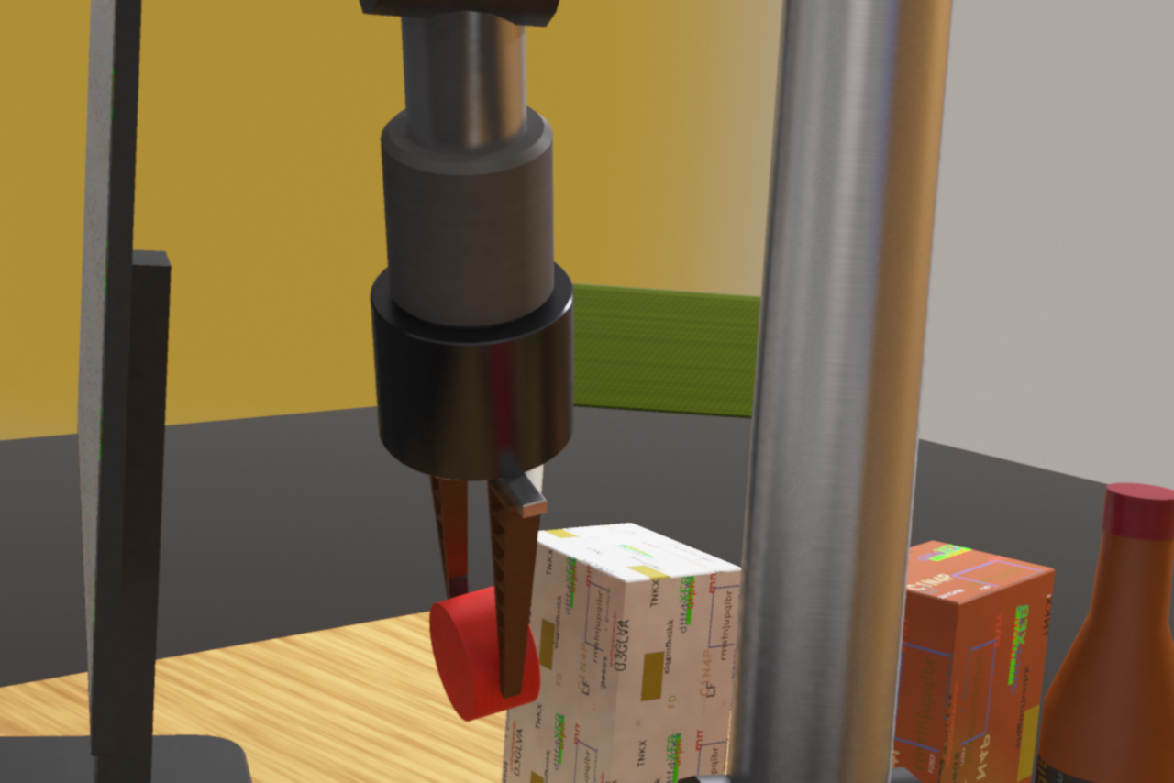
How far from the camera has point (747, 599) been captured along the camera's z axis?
55.1 centimetres

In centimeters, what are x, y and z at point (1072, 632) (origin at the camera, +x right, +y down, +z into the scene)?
(102.0, 50.6, 451.1)

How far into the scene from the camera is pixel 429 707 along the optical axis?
1.256 metres

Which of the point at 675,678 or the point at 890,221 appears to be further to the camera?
the point at 675,678

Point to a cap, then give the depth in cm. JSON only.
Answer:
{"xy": [476, 656], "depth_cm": 85.7}

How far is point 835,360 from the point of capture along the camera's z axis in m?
0.529

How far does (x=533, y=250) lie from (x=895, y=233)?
0.821ft

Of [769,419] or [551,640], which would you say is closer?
[769,419]

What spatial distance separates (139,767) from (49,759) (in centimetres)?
11.2

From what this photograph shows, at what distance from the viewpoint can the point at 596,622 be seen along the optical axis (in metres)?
0.968

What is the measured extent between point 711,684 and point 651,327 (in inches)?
74.05

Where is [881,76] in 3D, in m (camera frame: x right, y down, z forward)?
(0.071, -0.076, 0.519)

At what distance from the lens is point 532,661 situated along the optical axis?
2.841 ft

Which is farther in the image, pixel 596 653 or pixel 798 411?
pixel 596 653

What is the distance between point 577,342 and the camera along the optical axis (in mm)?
2856

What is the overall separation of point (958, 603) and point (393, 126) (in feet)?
1.069

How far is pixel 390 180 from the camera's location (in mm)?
748

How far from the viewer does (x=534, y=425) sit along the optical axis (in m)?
0.787
